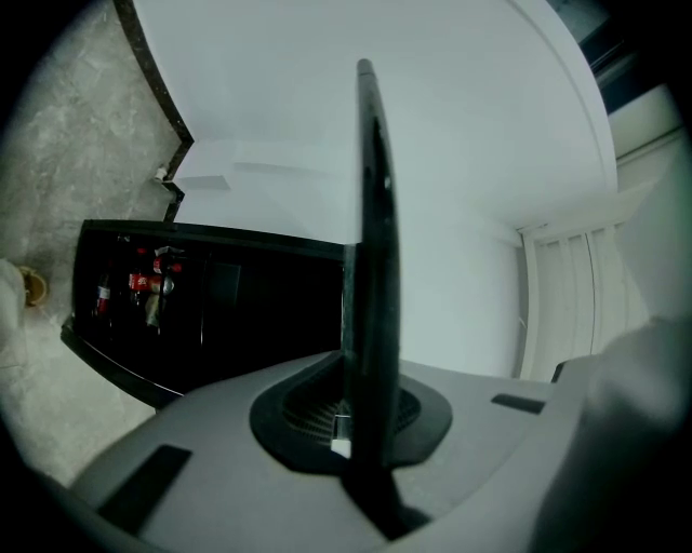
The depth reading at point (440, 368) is 0.826 m.
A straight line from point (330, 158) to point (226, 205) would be 0.541 m long.
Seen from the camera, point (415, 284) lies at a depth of 0.812 m.
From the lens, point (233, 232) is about 0.280 m away.
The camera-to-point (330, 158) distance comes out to 0.694 m.
